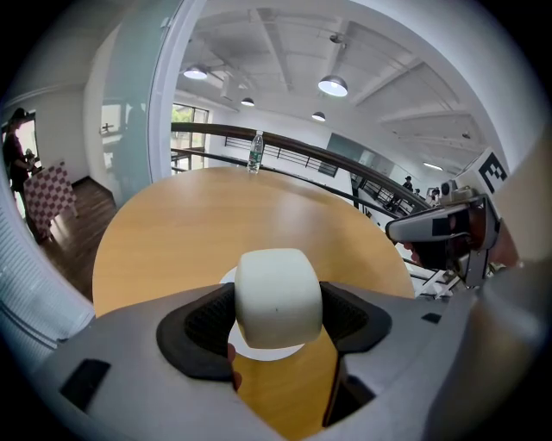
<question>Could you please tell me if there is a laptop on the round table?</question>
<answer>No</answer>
<question>does the surface at (228, 200) exceed 20 cm in distance from the camera</question>
<answer>yes</answer>
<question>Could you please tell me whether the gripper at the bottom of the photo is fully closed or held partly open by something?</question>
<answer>Partly open, around an object</answer>
<question>camera to the surface at (308, 222) distance pls
[cm]</question>
<answer>40.2 cm</answer>
<question>Which has the lower depth value, the surface at (165, 161) or the white rounded cup @ (279, 295)?</question>
<answer>the white rounded cup @ (279, 295)</answer>
<question>Which object, the surface at (248, 262) or the surface at (316, 255), has more distance to the camera?</question>
<answer>the surface at (316, 255)</answer>
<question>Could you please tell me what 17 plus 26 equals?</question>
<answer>43</answer>
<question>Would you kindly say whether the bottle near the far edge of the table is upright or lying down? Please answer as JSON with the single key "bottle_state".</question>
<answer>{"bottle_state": "upright"}</answer>
